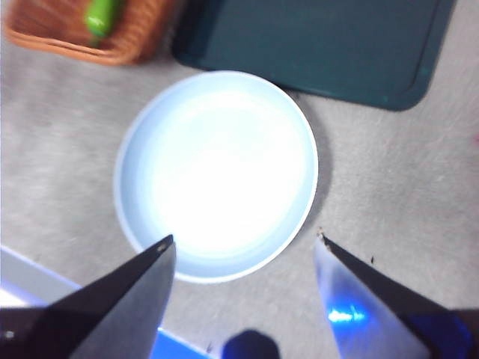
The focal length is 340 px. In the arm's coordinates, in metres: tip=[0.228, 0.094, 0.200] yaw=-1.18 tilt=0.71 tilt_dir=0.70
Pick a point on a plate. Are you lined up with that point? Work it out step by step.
Plate: pixel (135, 217)
Going straight down, the gripper lands at: (297, 272)
Error right in the picture ≈ -0.162 m
Error up in the picture ≈ 0.054 m
Picture right, in the arm's axes = (cos(yaw), sin(yaw)) = (cos(-1.18), sin(-1.18)) = (0.381, -0.925)
Picture up, in the arm's axes = (-sin(yaw), cos(yaw)) = (0.925, 0.381)
Move = error right × picture right + error up × picture up = -0.162 × (0.381, -0.925) + 0.054 × (0.925, 0.381) = (-0.012, 0.170) m
Goal = tip + move = (0.228, 0.094) + (-0.012, 0.170) = (0.216, 0.264) m
Distance to move = √((-0.012)² + 0.170²) = 0.170 m
Lined up (within 0.02 m)? 0.170 ≥ 0.02, so no
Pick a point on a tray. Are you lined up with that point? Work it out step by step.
Tray: pixel (314, 45)
Going straight down, the gripper lands at: (297, 272)
Error right in the picture ≈ 0.027 m
Error up in the picture ≈ 0.214 m
Picture right, in the arm's axes = (cos(yaw), sin(yaw)) = (cos(-1.18), sin(-1.18)) = (0.381, -0.925)
Picture up, in the arm's axes = (-sin(yaw), cos(yaw)) = (0.925, 0.381)
Move = error right × picture right + error up × picture up = 0.027 × (0.381, -0.925) + 0.214 × (0.925, 0.381) = (0.208, 0.057) m
Goal = tip + move = (0.228, 0.094) + (0.208, 0.057) = (0.436, 0.151) m
Distance to move = √(0.208² + 0.057²) = 0.216 m
Lined up (within 0.02 m)? 0.216 ≥ 0.02, so no
